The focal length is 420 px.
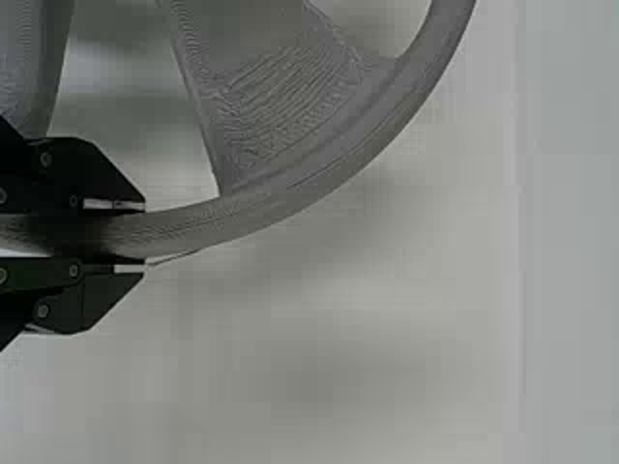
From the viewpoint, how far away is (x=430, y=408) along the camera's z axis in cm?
31.4

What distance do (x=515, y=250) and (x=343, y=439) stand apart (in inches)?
8.48

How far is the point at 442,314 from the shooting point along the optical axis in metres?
0.326

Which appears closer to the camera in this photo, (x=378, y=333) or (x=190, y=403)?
(x=190, y=403)

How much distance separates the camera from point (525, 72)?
0.394 meters

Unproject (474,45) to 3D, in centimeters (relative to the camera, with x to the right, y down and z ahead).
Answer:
(15.0, -16.9, 37.7)

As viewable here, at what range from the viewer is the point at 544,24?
417 millimetres

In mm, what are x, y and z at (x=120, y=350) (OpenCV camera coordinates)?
(-109, 69, 241)

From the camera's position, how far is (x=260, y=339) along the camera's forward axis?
27.3 cm

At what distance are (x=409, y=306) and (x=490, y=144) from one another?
16.5 centimetres

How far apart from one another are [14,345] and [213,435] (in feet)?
0.404

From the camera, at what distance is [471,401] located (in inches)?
12.92

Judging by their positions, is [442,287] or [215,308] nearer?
[215,308]

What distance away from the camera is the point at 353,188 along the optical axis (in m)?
0.312

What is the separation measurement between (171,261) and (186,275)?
13mm

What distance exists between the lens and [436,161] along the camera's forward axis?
34.1cm

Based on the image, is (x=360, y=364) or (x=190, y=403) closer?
(x=190, y=403)

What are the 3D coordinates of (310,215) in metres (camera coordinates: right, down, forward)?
(0.001, -0.012, 0.297)

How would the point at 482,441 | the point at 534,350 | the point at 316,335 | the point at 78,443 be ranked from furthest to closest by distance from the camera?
the point at 534,350
the point at 482,441
the point at 316,335
the point at 78,443

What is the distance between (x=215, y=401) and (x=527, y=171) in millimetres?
325

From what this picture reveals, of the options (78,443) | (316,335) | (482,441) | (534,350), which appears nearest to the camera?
(78,443)

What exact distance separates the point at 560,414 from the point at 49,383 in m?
0.397

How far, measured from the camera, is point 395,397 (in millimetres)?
304
